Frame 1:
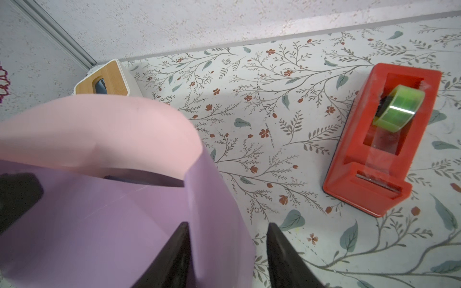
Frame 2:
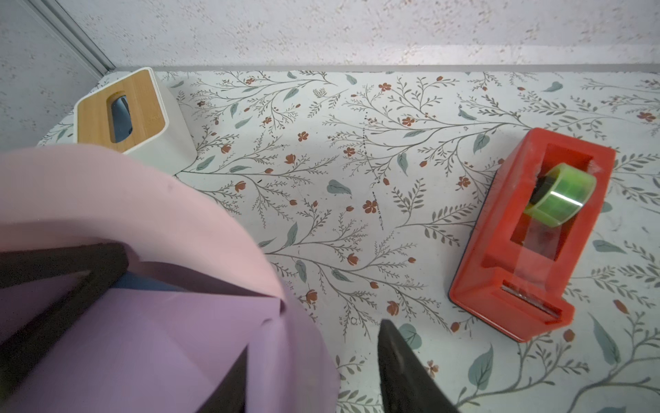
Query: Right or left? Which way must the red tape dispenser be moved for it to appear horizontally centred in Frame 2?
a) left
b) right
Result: a
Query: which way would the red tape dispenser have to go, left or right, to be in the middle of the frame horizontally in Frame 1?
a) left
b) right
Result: a
